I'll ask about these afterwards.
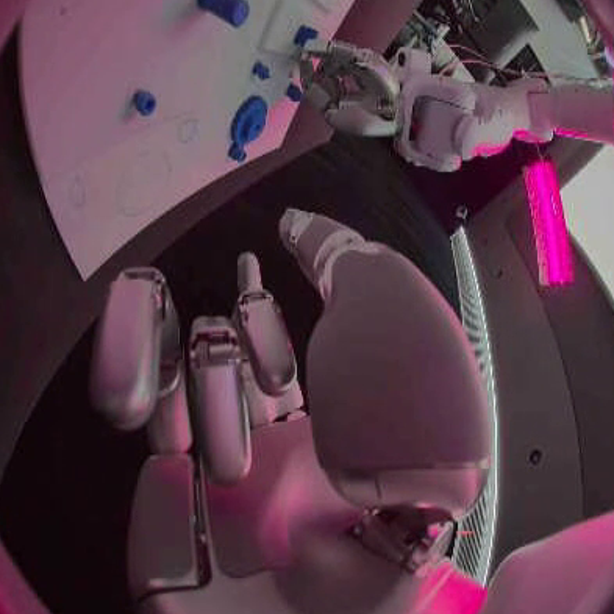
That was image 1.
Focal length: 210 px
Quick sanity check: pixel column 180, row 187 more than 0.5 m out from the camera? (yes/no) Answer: no
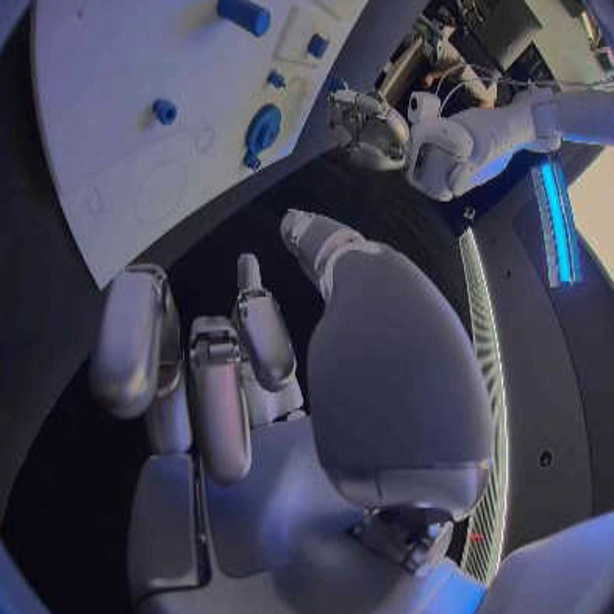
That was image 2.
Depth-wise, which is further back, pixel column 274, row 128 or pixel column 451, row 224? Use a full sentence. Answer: Looking at pixel column 274, row 128 and pixel column 451, row 224, the one further back is pixel column 451, row 224.
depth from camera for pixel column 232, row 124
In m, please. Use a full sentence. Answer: Along the camera's viewing axis, pixel column 232, row 124 is 0.200 m out.
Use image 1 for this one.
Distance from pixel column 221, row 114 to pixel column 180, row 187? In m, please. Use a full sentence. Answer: Measured point to point, pixel column 180, row 187 and pixel column 221, row 114 are 0.090 m apart.
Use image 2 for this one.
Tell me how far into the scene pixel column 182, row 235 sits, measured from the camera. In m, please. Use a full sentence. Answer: Pixel column 182, row 235 sits 0.285 m from the camera.
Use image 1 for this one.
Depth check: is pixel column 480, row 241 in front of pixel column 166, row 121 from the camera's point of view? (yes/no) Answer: no
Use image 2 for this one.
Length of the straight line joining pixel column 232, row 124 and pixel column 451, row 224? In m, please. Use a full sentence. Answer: The real-world distance between pixel column 232, row 124 and pixel column 451, row 224 is approximately 2.844 m.
